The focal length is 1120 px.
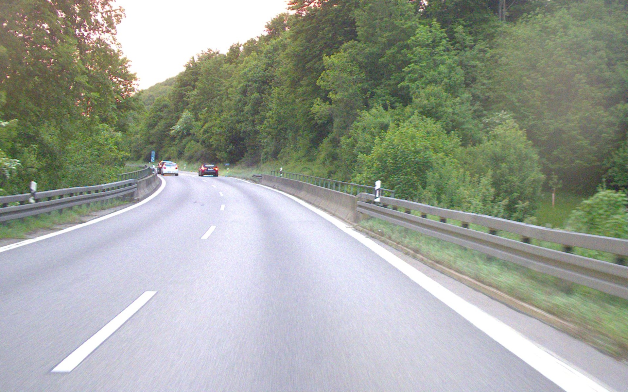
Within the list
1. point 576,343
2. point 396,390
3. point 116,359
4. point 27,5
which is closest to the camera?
point 396,390

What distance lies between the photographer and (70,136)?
2681 inches

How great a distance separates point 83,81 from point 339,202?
71.0 feet

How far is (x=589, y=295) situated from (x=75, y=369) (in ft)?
20.6

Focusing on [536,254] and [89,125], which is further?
[89,125]

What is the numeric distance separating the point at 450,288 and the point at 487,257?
224 cm

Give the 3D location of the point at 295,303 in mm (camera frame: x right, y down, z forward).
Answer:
(-199, 1365, 13846)

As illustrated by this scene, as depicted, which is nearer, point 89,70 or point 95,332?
point 95,332

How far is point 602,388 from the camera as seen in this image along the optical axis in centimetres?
830

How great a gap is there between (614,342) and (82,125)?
5003cm

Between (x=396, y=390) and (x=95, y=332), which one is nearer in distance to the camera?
(x=396, y=390)

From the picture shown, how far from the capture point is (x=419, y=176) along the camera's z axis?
65.8m

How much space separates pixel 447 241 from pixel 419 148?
4568cm

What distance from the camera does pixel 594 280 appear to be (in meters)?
11.6

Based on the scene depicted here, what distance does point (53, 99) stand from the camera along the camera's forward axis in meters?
58.0

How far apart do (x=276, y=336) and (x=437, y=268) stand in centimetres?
836

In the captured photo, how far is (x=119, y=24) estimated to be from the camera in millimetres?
60228

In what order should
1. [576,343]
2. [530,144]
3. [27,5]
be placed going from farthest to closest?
[530,144] → [27,5] → [576,343]

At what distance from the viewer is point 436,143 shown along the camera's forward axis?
220 feet

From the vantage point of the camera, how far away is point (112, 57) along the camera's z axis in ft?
201

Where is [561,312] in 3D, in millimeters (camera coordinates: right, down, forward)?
(2655, 1278, 11944)

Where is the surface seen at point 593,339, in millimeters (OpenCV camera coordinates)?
(2679, 1391, 10651)

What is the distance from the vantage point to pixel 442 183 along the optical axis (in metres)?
64.6
